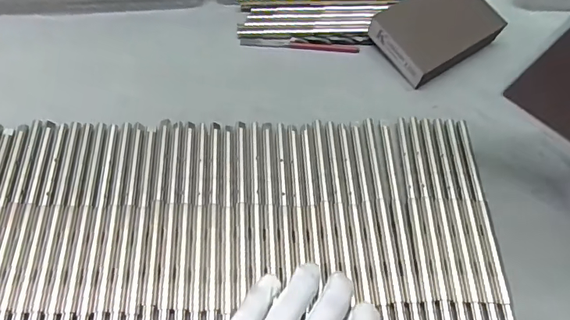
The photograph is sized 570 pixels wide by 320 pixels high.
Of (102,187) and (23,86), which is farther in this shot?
(23,86)

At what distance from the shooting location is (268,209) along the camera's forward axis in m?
0.324

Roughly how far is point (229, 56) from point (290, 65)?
55 millimetres

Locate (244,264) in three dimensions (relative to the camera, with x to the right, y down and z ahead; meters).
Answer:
(-0.027, 0.070, 0.303)

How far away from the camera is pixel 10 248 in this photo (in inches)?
11.98

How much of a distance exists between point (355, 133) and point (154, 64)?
0.592 feet

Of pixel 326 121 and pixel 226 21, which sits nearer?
pixel 326 121

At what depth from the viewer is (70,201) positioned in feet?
1.062

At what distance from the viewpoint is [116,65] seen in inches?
15.22

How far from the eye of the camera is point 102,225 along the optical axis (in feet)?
1.034

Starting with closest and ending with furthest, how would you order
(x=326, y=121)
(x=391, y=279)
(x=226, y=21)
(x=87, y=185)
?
(x=391, y=279), (x=87, y=185), (x=326, y=121), (x=226, y=21)

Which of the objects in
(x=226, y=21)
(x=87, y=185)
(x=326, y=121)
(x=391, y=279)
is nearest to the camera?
(x=391, y=279)

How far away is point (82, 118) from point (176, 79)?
0.081 meters

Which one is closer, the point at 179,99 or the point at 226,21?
the point at 179,99

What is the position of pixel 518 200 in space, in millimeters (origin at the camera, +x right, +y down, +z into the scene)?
(173, 30, 336)

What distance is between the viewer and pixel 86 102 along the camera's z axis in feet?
1.209

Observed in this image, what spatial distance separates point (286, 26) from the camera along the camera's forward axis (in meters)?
0.418

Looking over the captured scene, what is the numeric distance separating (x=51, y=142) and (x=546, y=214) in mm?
375

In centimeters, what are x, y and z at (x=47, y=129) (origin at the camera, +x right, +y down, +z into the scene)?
(-18.6, -2.4, 35.4)

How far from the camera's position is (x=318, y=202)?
32.7cm

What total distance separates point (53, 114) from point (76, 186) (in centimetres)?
7.4

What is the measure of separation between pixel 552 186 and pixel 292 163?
0.640ft

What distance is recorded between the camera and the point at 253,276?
0.978 ft
